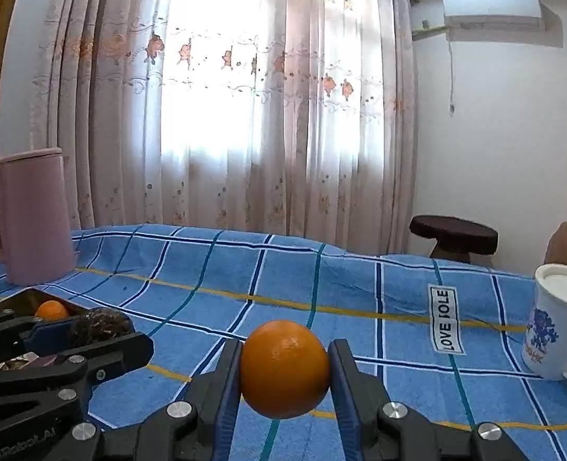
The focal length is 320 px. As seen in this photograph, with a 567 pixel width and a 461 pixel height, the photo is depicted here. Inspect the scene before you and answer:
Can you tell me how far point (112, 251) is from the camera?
1.587 ft

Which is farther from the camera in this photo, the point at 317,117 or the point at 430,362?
the point at 317,117

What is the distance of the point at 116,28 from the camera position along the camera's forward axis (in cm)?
89.1

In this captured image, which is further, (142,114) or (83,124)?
(142,114)

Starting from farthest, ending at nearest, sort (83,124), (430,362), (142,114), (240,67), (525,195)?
(525,195), (240,67), (142,114), (83,124), (430,362)

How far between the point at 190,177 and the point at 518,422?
132.4cm

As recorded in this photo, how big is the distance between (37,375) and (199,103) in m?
1.299

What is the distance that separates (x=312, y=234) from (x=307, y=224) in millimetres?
75

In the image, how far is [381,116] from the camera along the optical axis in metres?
2.006

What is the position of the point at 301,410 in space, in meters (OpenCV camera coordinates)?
(0.006, 0.061, 0.098)

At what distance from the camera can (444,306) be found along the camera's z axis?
32.7cm

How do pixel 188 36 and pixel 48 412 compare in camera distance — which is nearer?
pixel 48 412

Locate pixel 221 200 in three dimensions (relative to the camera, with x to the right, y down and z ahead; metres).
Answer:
(-0.260, -0.128, 1.350)

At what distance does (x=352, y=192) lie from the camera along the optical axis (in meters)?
2.019

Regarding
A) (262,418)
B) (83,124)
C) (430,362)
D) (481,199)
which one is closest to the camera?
(262,418)

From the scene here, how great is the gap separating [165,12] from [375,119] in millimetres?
1462

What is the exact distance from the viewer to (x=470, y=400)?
20.9 cm

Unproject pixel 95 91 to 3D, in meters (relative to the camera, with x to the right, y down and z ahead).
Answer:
(-0.651, -0.507, 0.919)

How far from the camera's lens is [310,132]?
1.609 m

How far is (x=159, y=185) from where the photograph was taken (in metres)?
1.137

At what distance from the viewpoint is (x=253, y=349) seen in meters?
0.103

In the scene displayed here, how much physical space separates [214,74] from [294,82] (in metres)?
0.413
